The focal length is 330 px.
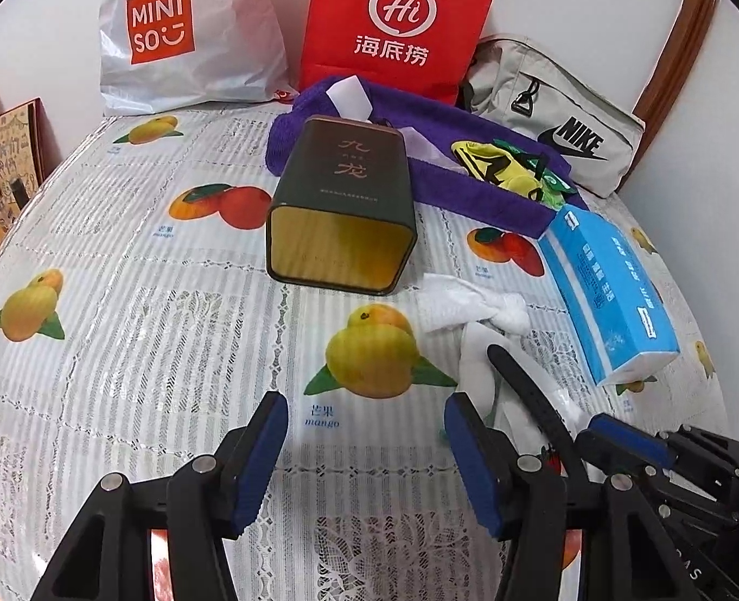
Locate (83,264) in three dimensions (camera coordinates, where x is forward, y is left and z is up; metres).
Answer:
(0.173, 0.205, 0.028)

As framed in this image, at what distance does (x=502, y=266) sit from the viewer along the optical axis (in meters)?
0.269

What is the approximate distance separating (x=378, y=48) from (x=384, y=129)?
22.9 centimetres

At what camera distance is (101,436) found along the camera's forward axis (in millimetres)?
119

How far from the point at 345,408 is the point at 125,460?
4.76 inches

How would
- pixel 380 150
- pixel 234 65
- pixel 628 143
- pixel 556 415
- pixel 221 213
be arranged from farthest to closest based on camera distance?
pixel 628 143 → pixel 234 65 → pixel 221 213 → pixel 380 150 → pixel 556 415

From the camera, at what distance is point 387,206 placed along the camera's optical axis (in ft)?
0.569

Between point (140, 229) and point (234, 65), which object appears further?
point (234, 65)

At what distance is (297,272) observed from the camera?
0.199m

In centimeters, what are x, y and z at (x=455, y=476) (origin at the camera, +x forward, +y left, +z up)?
(15.5, -4.6, -9.3)

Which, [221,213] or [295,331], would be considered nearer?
[295,331]

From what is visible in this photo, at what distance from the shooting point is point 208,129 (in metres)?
0.300

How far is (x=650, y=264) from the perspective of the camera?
0.387m

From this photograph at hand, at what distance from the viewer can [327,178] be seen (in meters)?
0.176

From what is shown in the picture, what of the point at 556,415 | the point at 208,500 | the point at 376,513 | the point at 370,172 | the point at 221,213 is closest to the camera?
the point at 208,500

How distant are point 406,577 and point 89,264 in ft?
0.906

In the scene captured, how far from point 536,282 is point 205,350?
26.4 centimetres

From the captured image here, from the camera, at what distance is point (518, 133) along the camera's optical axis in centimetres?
41.2

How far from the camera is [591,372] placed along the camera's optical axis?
22.4 cm

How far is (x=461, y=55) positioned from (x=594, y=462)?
47.7 centimetres

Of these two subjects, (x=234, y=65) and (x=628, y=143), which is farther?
(x=628, y=143)

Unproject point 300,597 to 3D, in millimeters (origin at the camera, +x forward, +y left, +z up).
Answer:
(103, 31, -133)

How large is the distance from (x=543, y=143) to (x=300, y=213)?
0.439 m
